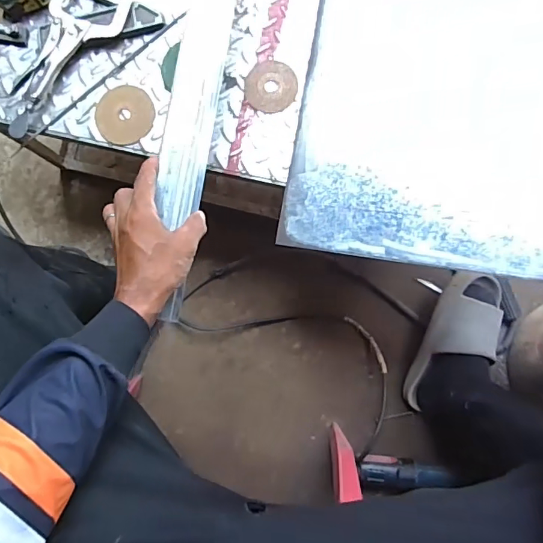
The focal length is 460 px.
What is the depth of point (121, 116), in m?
0.656
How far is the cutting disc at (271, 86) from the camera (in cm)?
63.3
